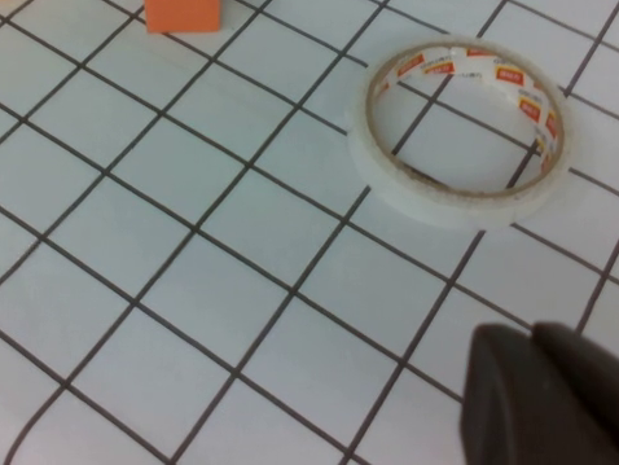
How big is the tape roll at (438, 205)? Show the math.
Real span ≈ 9.5 cm
Edges: (348, 133), (571, 133)
Span in pixels = 571 − 348 = 223 px
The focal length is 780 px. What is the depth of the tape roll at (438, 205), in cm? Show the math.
Depth = focal length × real span ÷ span in pixels = 780 × 9.5 ÷ 223 = 33.2 cm
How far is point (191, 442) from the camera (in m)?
0.29
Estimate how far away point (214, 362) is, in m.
0.30
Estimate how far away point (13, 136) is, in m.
0.36
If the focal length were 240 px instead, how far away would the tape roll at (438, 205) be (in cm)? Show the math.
Depth = focal length × real span ÷ span in pixels = 240 × 9.5 ÷ 223 = 10.2 cm
